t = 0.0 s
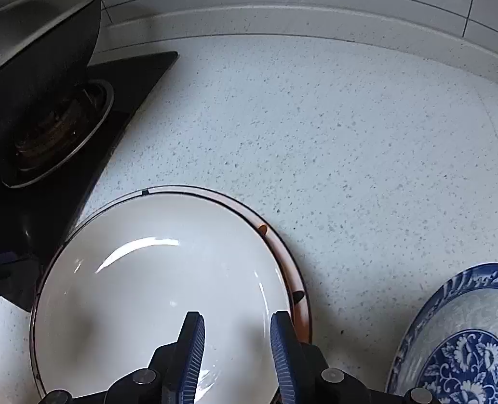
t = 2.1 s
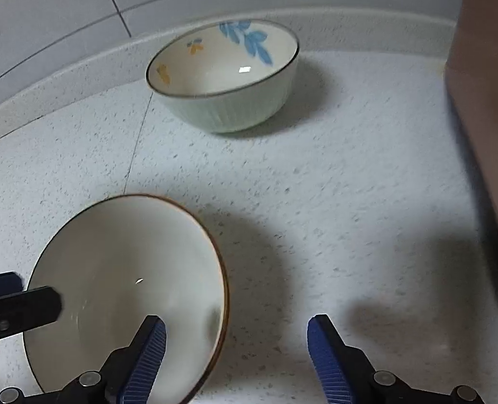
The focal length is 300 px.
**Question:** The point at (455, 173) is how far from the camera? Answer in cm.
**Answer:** About 16.5 centimetres.

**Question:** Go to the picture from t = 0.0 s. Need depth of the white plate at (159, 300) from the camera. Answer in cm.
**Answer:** About 15.8 centimetres.

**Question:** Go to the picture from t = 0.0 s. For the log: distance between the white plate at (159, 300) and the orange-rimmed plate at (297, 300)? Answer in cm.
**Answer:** About 7.9 centimetres.

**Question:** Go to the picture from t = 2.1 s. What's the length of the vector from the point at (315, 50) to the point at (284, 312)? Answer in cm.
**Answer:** About 23.7 centimetres.

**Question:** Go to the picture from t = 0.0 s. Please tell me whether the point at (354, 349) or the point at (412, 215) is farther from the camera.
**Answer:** The point at (412, 215).

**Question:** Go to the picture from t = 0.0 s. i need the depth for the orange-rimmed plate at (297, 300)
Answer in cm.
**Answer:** About 13.8 centimetres.

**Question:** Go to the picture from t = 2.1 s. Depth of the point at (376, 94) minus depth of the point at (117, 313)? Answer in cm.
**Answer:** About 6.9 centimetres.

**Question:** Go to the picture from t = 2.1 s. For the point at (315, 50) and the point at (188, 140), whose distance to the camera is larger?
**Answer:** The point at (315, 50).

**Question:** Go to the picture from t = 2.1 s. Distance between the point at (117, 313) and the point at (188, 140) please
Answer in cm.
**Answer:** About 12.8 centimetres.

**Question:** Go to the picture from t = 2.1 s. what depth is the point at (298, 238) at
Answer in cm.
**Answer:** About 15.7 centimetres.

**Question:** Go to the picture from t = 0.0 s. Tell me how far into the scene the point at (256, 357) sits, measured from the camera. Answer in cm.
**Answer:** About 13.1 centimetres.

